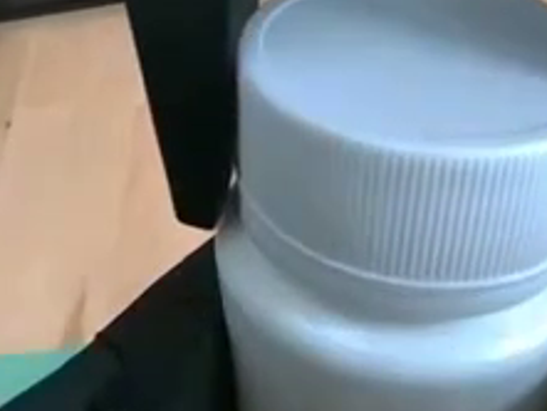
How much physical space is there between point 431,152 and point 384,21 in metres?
0.021

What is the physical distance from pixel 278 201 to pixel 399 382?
2.0cm

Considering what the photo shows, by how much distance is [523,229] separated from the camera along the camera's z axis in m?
0.067

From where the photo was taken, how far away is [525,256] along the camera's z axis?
0.227 feet

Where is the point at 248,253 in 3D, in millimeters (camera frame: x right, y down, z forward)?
(-2, 5, 80)

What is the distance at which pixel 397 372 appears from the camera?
73 mm

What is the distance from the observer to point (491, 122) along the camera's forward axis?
6.5 centimetres

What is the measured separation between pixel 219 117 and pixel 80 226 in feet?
1.407

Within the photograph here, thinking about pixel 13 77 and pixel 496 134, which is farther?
pixel 13 77

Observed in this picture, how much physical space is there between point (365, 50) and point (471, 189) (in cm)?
1.8

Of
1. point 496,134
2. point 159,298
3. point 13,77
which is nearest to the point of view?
point 496,134

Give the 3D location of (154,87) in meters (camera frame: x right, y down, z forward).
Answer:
(-0.011, -0.011, 0.076)

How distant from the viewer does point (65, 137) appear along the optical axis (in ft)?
1.753

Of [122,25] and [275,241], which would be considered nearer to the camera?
[275,241]

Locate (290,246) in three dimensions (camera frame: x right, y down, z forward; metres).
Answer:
(0.002, 0.004, 0.074)

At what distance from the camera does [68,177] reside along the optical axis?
0.515 meters

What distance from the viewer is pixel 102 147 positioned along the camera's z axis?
52.3 cm

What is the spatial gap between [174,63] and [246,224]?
0.057 feet

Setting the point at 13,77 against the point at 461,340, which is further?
the point at 13,77

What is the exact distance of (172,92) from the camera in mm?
76

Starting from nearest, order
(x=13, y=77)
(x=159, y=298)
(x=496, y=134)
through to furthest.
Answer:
(x=496, y=134) → (x=159, y=298) → (x=13, y=77)

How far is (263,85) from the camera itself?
0.227 ft
